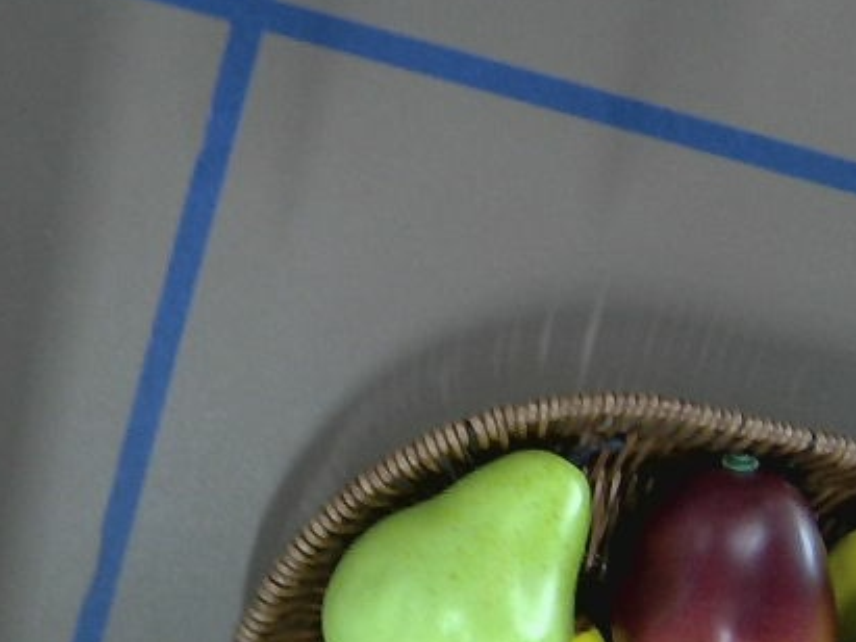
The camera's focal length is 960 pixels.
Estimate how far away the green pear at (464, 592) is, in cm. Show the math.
True span ≈ 6.9 cm
Edges: (334, 573), (572, 609)
Apparent span = √((572 − 334)² + (609 − 573)²) = 241 px
Distance from the camera = focal length × true span / apparent span = 960 × 6.9 / 241 = 27.5 cm
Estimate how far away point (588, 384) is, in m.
0.322
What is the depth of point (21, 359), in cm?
31.1
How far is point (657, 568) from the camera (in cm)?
29.0
